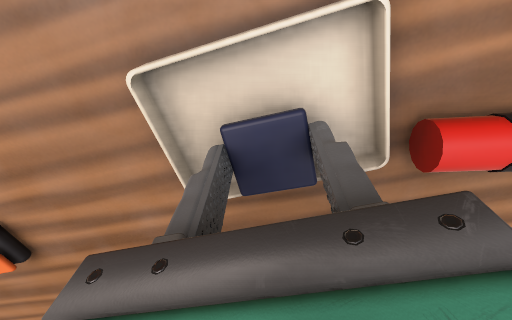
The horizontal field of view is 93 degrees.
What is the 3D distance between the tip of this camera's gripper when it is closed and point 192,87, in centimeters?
6.1

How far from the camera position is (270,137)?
14.2cm

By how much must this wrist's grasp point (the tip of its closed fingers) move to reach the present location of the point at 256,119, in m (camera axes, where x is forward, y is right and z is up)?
(-0.013, -0.008, 0.015)

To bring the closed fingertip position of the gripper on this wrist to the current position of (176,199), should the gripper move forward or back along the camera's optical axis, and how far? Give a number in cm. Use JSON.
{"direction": "forward", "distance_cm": 5.6}

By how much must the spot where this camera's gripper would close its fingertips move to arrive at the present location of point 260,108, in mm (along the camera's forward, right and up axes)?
(7, -5, 26)

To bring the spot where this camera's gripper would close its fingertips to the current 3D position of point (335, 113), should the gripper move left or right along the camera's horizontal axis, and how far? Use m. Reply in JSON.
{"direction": "right", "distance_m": 0.044}

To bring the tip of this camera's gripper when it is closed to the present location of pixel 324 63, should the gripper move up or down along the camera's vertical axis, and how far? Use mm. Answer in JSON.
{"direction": "up", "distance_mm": 49}

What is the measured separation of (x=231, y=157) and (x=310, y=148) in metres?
0.049

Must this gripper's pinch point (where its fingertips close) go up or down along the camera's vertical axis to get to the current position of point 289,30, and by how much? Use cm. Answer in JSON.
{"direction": "up", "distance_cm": 6.4}

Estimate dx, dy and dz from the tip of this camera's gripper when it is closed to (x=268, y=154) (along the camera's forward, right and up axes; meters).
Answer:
(-0.005, 0.000, -0.005)

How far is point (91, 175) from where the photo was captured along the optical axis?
0.197 metres

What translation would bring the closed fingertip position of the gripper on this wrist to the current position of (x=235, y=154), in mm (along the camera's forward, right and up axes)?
(-3, -21, -5)

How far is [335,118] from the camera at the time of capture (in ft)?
0.528

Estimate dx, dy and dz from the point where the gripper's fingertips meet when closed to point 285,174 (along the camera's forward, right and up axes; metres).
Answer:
(0.001, 0.011, -0.017)

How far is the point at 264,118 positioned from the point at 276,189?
1.91 inches

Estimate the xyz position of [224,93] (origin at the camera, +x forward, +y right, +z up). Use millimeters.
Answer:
(155, -20, 43)

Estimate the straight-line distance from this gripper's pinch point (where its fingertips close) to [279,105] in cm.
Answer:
2.9

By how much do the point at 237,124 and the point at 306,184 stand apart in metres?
0.058

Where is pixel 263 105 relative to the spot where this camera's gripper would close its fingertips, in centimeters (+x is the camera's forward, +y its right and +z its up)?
(0.6, -0.3, 2.8)

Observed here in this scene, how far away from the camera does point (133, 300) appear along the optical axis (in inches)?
2.30
